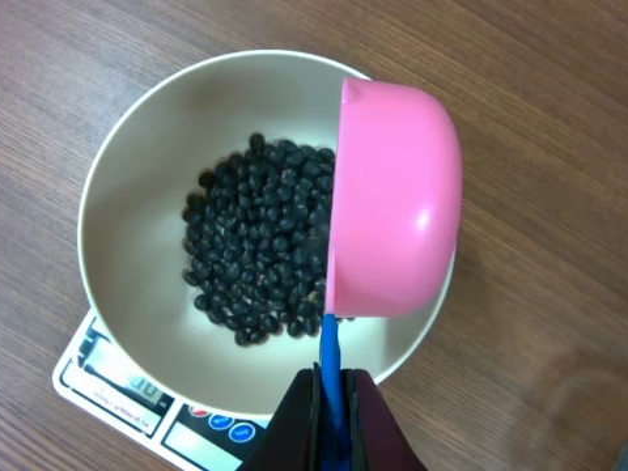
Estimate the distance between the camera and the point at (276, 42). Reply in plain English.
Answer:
The depth of the point at (276, 42) is 316mm.
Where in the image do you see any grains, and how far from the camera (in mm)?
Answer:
(254, 255), 245mm
